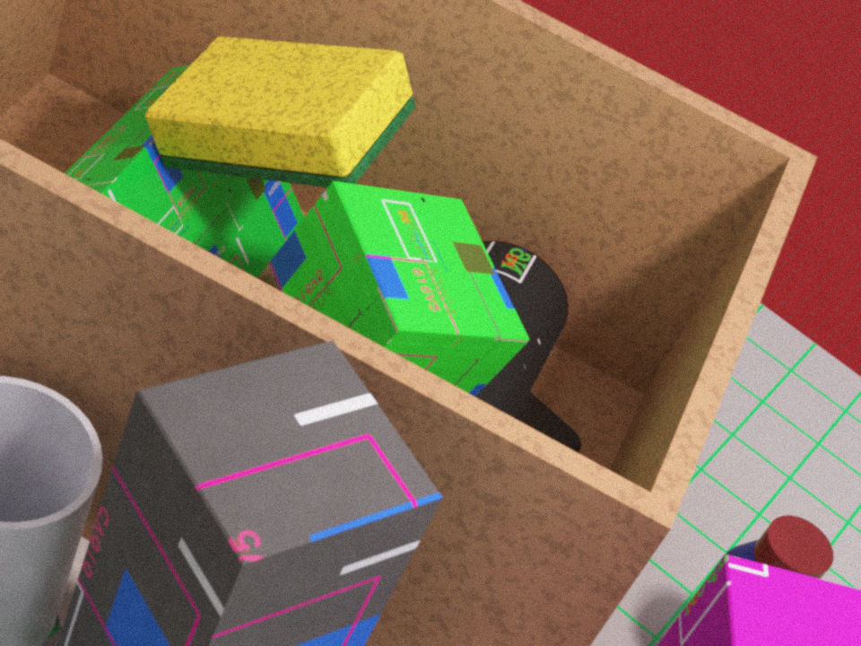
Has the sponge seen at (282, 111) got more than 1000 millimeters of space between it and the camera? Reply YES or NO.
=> NO.
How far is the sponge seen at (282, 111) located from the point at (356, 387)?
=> ~202 millimeters.
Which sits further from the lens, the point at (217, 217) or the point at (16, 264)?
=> The point at (217, 217).
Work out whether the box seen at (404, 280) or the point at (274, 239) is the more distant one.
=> The point at (274, 239).
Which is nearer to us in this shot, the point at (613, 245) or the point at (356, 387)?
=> The point at (356, 387).
